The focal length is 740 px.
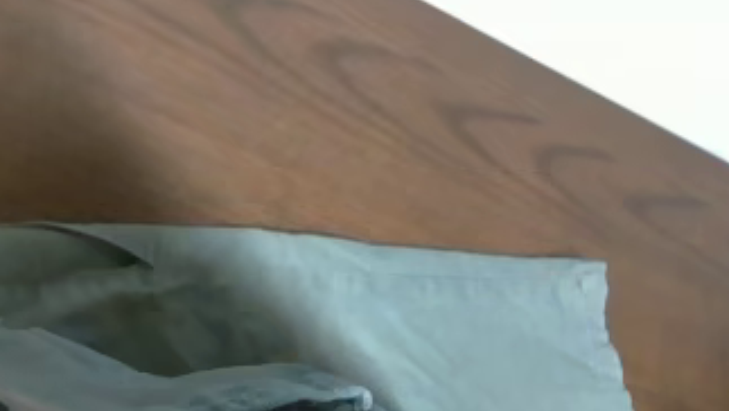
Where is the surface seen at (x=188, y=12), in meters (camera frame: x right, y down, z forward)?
(-0.122, -0.131, 0.505)

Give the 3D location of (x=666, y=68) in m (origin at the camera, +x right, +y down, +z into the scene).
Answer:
(0.258, -0.115, 0.689)

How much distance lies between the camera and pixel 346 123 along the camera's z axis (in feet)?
1.764

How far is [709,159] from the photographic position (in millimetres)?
766

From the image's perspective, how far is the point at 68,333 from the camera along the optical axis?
367 mm

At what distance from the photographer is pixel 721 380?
64.0 cm

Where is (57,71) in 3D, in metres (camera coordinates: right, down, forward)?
(-0.187, -0.082, 0.435)

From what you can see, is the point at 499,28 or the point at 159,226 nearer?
the point at 159,226

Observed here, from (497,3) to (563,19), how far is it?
57 millimetres

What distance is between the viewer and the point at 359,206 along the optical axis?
51.4 cm

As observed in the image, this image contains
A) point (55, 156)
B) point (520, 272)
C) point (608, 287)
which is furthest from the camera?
point (608, 287)

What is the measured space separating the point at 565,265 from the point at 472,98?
0.500ft

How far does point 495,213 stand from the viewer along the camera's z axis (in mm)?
580

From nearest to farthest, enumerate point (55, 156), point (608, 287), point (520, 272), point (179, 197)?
1. point (55, 156)
2. point (179, 197)
3. point (520, 272)
4. point (608, 287)

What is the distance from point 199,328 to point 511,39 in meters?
0.399

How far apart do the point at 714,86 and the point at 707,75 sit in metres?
0.016

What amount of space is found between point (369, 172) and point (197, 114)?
129mm

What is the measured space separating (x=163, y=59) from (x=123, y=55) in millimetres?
27

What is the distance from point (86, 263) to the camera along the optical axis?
391 mm

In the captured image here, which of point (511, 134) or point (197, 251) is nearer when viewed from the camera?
point (197, 251)

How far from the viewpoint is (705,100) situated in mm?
716

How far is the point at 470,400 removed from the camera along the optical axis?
492mm

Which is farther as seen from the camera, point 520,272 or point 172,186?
point 520,272
